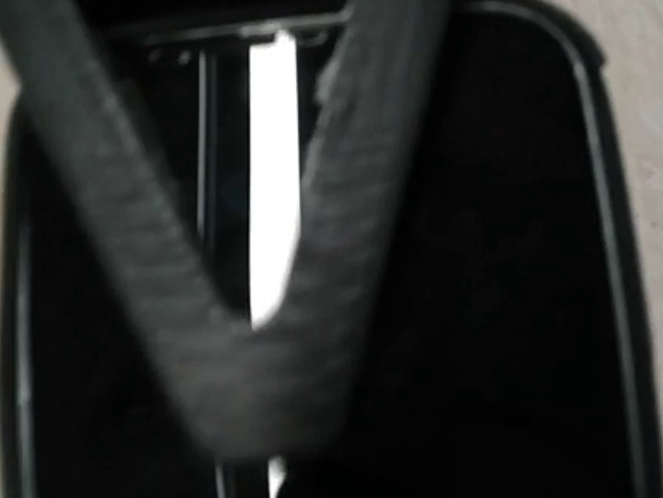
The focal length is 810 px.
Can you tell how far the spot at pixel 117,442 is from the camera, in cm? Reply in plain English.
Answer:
The spot at pixel 117,442 is at a depth of 8.5 cm.
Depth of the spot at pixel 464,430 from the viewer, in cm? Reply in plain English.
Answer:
Relative to the camera, the spot at pixel 464,430 sits at a depth of 8.6 cm.
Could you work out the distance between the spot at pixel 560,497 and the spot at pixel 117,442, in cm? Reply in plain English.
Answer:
The actual distance between the spot at pixel 560,497 and the spot at pixel 117,442 is close to 4.8 cm.
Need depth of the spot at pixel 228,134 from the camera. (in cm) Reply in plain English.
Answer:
The camera sees the spot at pixel 228,134 at a depth of 9.4 cm.
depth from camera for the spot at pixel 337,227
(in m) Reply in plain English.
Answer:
Looking through the camera, the spot at pixel 337,227 is about 0.081 m away.
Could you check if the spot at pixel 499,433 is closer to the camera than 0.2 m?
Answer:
Yes.
